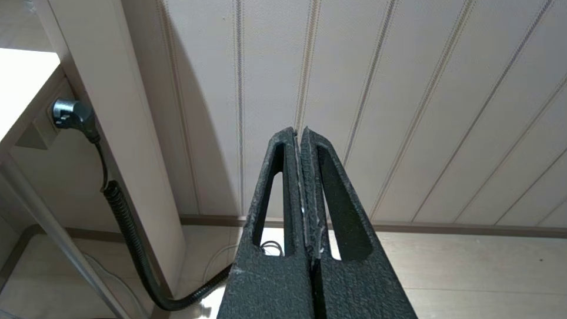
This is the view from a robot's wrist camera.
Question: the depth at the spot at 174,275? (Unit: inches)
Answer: 38.2

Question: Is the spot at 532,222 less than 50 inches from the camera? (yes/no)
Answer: yes

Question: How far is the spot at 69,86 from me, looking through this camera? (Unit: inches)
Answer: 16.4

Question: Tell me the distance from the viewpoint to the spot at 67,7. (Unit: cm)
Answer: 38.7

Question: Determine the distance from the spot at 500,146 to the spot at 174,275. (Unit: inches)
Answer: 32.2

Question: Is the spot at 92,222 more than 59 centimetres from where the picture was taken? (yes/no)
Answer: yes

